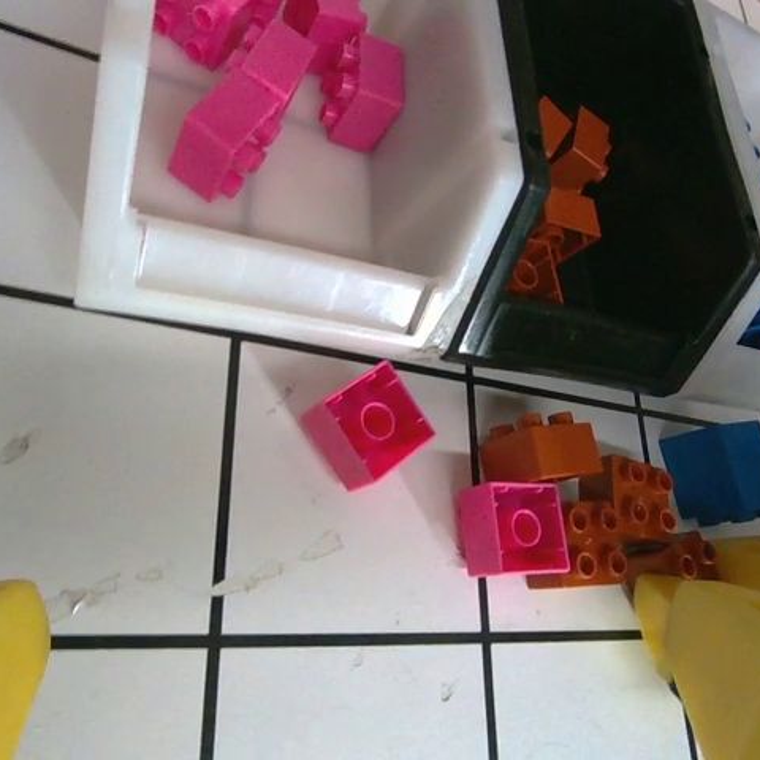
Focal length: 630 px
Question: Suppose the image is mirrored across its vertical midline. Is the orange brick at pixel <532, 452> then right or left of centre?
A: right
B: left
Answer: B

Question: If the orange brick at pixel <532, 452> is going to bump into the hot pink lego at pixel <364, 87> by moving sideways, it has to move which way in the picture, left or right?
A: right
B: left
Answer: B

